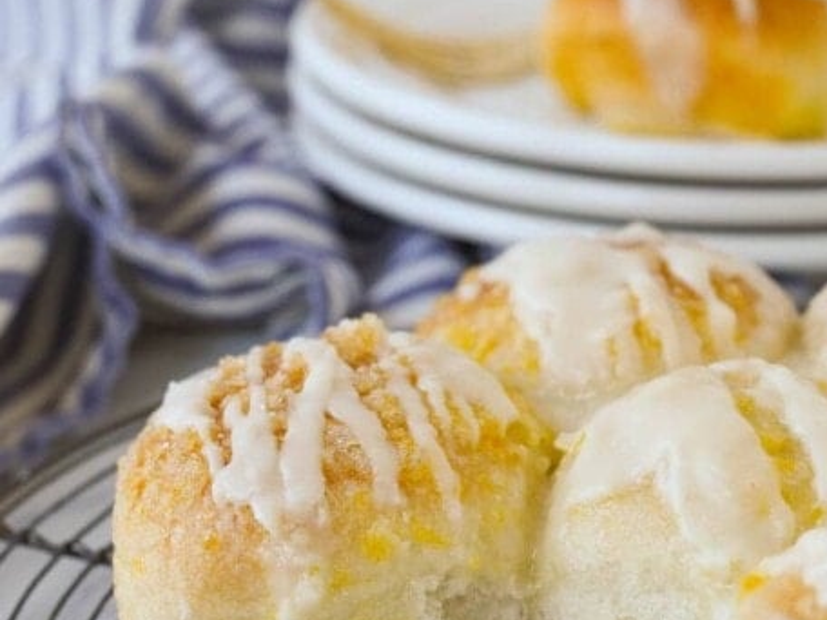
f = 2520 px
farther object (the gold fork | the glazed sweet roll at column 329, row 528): the gold fork
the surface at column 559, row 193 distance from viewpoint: 53.8 cm
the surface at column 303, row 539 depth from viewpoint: 39.8 cm
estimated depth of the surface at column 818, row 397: 41.6 cm
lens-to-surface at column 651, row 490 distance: 40.3 cm
